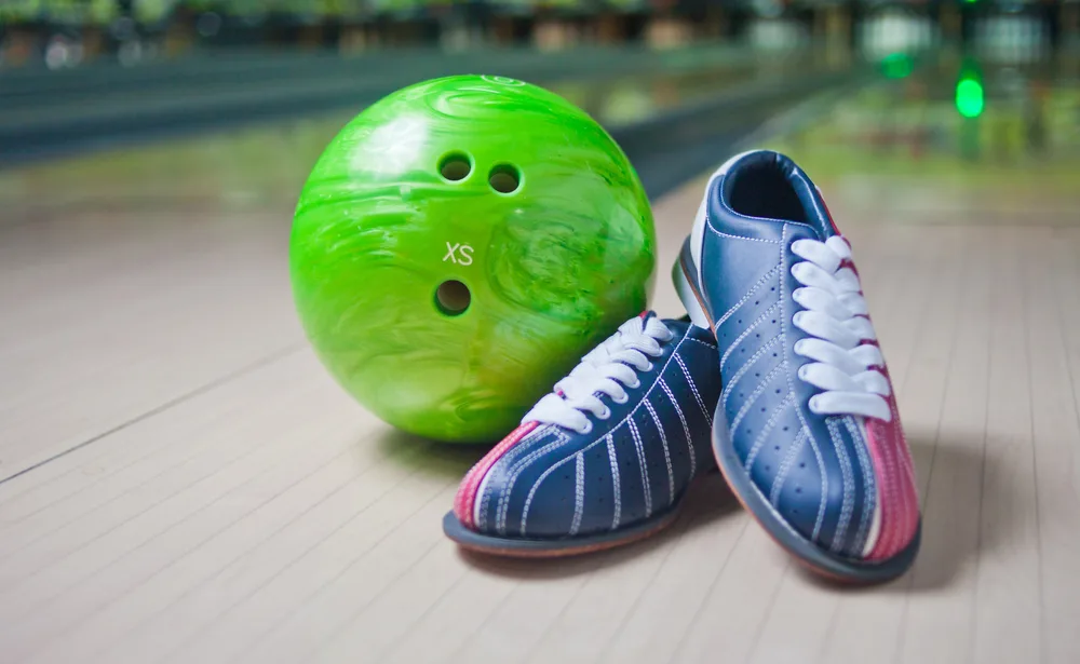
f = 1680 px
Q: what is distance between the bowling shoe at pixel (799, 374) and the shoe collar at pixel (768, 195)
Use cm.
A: 17.2cm.
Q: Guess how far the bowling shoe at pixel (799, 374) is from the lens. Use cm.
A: 90.8cm.
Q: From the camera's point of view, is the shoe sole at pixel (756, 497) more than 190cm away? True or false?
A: False.
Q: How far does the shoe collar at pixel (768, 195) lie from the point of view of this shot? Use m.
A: 1.043m.
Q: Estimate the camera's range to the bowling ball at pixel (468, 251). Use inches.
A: 38.8in.
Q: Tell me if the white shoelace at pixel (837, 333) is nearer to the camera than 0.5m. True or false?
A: False.
